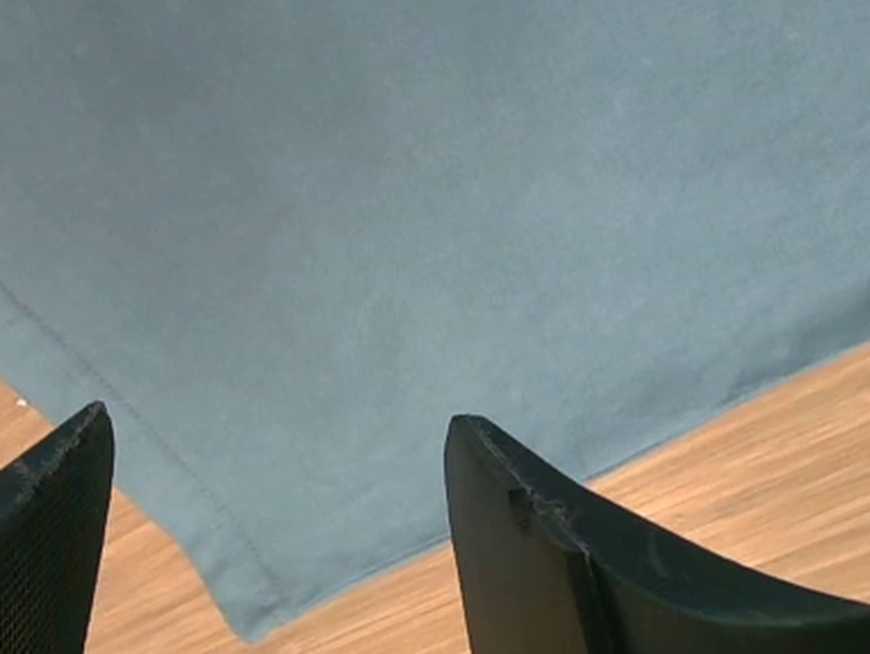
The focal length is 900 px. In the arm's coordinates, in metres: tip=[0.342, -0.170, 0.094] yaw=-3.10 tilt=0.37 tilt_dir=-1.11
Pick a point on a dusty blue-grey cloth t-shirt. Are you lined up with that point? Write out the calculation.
Dusty blue-grey cloth t-shirt: at (306, 112)
Going straight down, the gripper lands at: (340, 224)
Error right in the picture ≈ -0.009 m
Error up in the picture ≈ 0.027 m
Picture right, in the arm's axes = (cos(yaw), sin(yaw)) = (cos(-3.10), sin(-3.10)) = (-0.999, -0.042)
Picture up, in the arm's axes = (-sin(yaw), cos(yaw)) = (0.042, -0.999)
Move = error right × picture right + error up × picture up = -0.009 × (-0.999, -0.042) + 0.027 × (0.042, -0.999) = (0.010, -0.027) m
New position = tip + move = (0.342, -0.170) + (0.010, -0.027) = (0.352, -0.197) m
Distance to move = √(0.010² + (-0.027)²) = 0.029 m
Lined up (within 0.02 m)? 0.029 ≥ 0.02, so no
